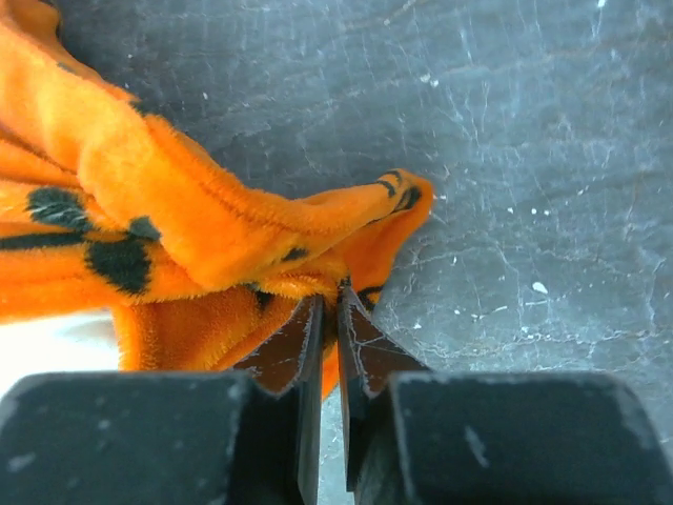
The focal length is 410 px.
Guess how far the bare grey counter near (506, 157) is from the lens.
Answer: Approximately 255 millimeters
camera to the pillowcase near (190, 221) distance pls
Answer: Approximately 142 millimeters
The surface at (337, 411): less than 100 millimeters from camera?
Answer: Nope
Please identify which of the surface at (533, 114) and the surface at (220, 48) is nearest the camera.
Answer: The surface at (533, 114)
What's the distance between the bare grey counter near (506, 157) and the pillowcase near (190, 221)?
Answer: Approximately 199 millimeters
